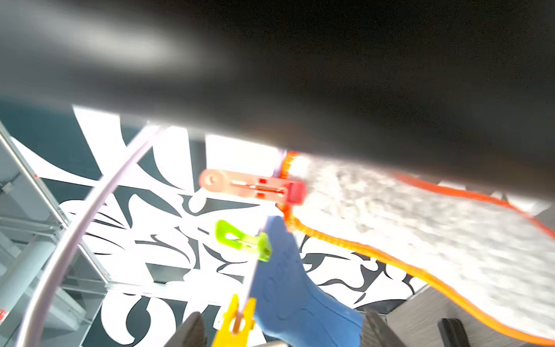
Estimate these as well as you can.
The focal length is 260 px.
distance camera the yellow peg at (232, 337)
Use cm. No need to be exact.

10

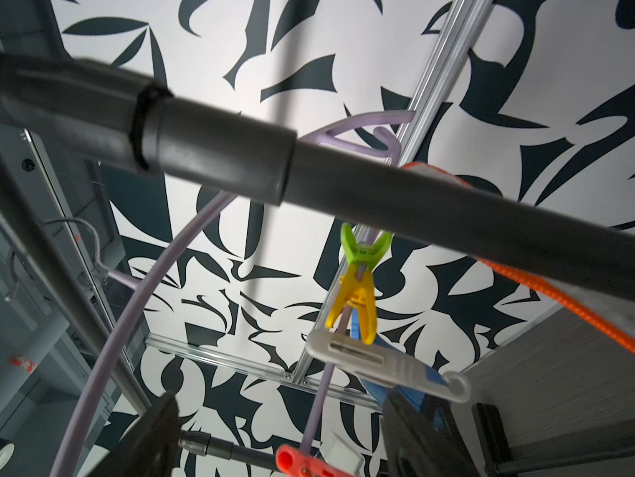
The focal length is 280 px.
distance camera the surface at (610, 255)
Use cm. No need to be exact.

10

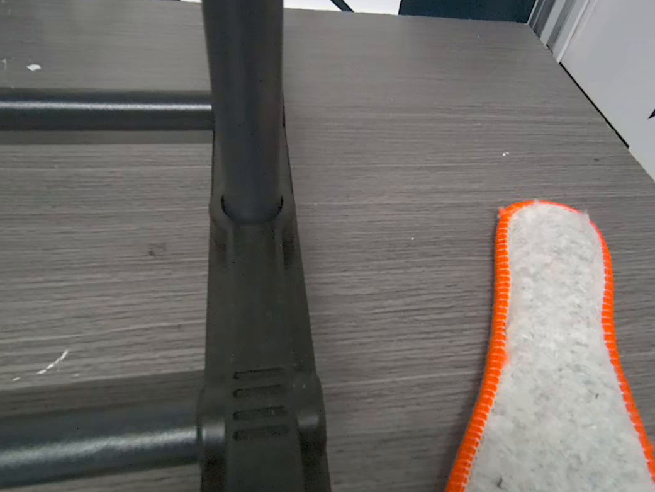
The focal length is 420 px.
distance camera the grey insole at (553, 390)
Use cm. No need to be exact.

16

